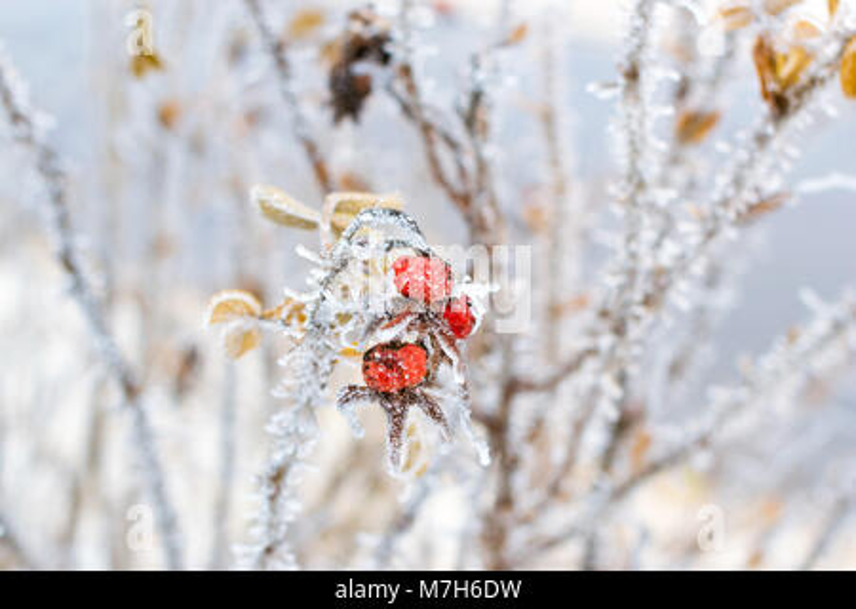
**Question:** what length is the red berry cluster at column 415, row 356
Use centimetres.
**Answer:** About 3.7 cm

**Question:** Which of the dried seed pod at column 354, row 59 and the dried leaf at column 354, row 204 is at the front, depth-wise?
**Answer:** The dried leaf

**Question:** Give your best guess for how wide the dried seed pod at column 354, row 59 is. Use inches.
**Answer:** About 0.8 in

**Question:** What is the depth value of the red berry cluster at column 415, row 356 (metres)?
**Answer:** About 0.239 m

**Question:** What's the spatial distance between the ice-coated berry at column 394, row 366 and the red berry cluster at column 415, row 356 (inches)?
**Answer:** About 0.2 in

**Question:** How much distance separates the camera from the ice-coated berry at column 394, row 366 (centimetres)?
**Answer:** About 23.8 cm

